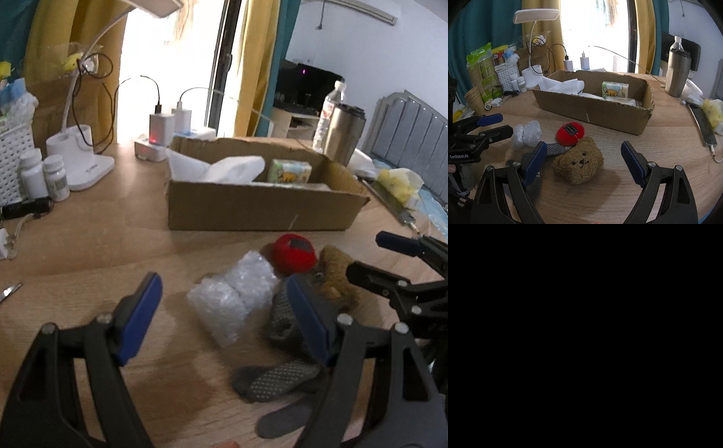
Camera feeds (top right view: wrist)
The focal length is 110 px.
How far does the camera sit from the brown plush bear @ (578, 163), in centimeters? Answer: 12.7 cm
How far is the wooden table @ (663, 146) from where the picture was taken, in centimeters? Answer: 15.3 cm
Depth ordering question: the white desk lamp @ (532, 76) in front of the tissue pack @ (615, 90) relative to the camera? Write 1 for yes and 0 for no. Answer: 0
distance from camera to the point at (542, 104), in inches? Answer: 10.2 in
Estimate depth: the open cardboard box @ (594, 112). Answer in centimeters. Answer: 18.8 cm
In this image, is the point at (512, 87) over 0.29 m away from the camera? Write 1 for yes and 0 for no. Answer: 1
